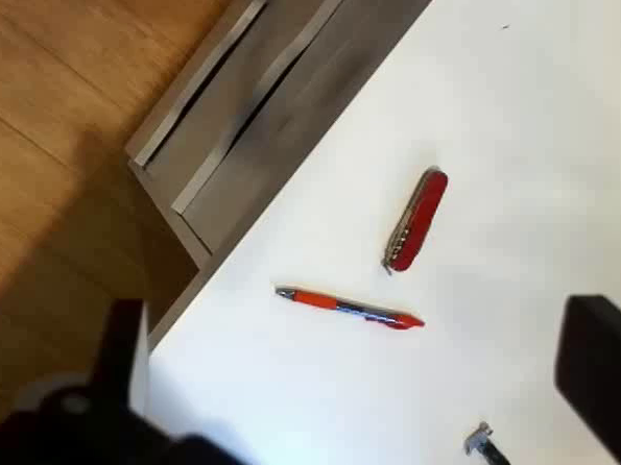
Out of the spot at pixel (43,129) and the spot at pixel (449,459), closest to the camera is the spot at pixel (449,459).
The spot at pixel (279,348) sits 0.66 metres from the camera.
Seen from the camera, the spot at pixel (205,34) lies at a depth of 1.40 metres.
